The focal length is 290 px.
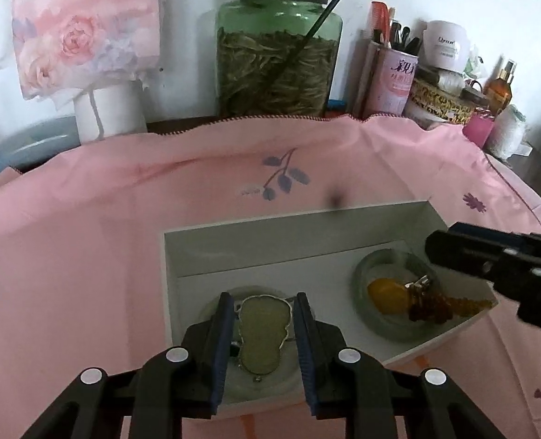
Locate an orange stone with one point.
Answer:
(387, 295)

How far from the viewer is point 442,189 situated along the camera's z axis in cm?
27.9

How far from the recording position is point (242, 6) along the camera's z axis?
0.650ft

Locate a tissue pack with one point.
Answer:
(86,6)

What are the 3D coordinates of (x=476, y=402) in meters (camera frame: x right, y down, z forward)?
(0.141, 0.122, 0.125)

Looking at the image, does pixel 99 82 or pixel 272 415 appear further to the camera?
pixel 99 82

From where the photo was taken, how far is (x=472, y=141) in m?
0.36

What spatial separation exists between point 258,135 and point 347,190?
95mm

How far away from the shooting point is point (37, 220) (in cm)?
18.8

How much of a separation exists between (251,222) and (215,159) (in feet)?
0.31

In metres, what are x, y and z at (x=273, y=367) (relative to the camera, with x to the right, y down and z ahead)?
(0.002, 0.076, 0.133)

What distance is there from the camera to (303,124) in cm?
24.8

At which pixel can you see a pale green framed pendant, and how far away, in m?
(263, 332), 0.138 m

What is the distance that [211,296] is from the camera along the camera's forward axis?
0.17m

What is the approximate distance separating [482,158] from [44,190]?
1.708ft

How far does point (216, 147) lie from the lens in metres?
0.22

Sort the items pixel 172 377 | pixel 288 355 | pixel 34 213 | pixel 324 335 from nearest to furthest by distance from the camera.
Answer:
1. pixel 172 377
2. pixel 324 335
3. pixel 288 355
4. pixel 34 213

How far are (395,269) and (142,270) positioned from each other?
17.4cm

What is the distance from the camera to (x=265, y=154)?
253 mm

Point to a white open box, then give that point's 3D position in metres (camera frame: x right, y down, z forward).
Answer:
[291, 234], at (0.013, 0.009, 0.173)

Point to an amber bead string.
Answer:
(445, 306)

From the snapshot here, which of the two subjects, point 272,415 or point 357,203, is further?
point 357,203
